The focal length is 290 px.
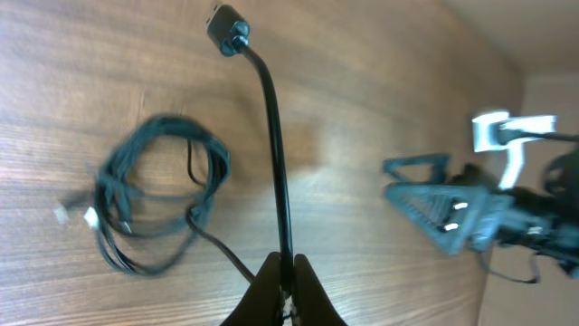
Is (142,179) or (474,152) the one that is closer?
(142,179)

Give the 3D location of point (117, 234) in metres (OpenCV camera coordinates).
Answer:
(-0.170, 0.069, 0.287)

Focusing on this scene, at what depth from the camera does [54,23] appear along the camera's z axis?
0.241 m

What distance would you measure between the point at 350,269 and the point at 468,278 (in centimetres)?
47.4

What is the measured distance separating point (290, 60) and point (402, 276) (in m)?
0.471

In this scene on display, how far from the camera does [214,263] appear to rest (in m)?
0.350

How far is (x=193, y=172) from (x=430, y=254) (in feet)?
1.809

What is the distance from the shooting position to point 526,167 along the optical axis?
0.798 m

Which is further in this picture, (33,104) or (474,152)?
(474,152)

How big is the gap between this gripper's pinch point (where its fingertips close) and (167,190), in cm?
25.0

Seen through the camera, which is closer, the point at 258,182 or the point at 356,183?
the point at 258,182

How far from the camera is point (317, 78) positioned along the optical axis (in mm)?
402

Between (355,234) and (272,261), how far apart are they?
428 millimetres

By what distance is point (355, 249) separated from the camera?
49.2 cm

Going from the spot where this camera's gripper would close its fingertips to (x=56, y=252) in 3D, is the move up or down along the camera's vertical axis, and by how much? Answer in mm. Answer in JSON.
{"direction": "down", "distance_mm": 46}

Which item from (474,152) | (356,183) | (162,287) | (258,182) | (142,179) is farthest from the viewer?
(474,152)

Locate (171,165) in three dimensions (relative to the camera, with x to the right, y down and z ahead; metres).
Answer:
(-0.125, 0.001, 0.308)

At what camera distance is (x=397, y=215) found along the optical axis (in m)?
0.548

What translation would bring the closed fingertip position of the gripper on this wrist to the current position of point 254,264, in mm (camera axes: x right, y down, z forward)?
(-45, 98, 288)

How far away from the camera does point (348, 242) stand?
0.481 meters

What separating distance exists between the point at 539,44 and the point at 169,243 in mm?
850

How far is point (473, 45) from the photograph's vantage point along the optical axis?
0.635 meters

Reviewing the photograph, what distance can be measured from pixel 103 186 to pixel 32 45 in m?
0.127

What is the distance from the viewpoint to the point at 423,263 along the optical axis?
2.053 ft

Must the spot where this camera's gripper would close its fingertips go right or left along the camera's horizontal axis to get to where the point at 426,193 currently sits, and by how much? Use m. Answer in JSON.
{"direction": "right", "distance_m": 0.127}

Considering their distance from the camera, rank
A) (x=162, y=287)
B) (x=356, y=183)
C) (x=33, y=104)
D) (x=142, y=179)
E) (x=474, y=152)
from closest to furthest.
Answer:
(x=33, y=104), (x=142, y=179), (x=162, y=287), (x=356, y=183), (x=474, y=152)

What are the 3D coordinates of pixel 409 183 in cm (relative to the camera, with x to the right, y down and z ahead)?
(11.2, 1.8, 27.6)
